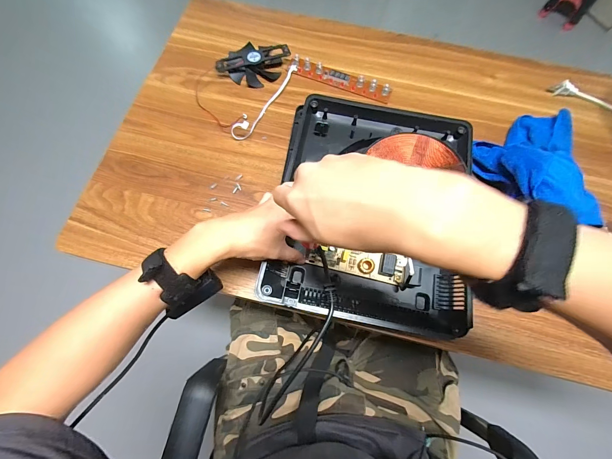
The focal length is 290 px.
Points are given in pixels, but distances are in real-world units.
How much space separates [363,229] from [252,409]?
0.458 meters

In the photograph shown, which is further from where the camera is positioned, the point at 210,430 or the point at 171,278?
the point at 210,430

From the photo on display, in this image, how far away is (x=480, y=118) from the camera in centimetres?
55.4

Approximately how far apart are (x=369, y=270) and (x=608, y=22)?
2.733 metres

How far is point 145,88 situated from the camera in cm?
53.5

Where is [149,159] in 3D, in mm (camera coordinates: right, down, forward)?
(-265, -119, 490)

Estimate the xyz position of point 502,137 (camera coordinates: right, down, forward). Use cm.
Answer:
(36.0, -16.9, 53.1)

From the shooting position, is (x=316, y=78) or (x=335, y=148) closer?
(x=335, y=148)

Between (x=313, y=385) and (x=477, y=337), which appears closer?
(x=477, y=337)

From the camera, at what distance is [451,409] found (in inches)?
21.35

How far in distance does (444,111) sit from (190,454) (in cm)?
71.6

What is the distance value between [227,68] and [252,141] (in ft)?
0.526

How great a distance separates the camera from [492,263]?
15.6 centimetres

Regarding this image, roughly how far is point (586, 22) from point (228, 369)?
2.925 metres

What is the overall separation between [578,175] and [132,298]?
2.007ft

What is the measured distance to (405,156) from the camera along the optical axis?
0.440 metres

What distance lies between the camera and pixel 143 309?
0.292 metres

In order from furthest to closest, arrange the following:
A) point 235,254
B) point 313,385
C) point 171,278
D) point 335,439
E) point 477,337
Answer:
1. point 313,385
2. point 335,439
3. point 477,337
4. point 235,254
5. point 171,278

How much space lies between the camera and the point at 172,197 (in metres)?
0.468

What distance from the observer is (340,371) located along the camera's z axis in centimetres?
59.4

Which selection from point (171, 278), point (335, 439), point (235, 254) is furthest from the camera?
point (335, 439)

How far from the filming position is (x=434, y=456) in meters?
0.500

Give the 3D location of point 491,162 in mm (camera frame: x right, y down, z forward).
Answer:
(300, -109, 469)
